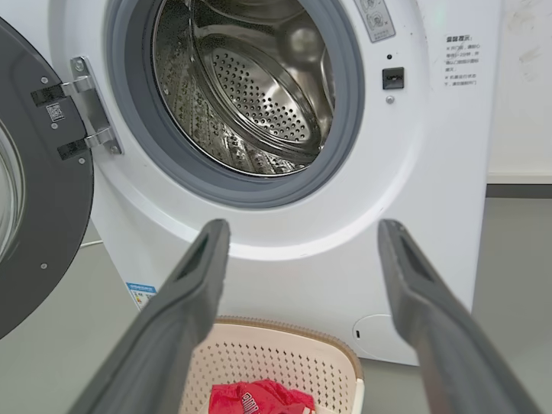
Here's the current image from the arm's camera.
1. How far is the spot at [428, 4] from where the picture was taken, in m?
Approx. 0.337 meters.
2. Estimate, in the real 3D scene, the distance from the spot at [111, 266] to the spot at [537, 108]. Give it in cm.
Approx. 117.5 centimeters.
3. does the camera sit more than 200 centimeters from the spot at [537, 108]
No.
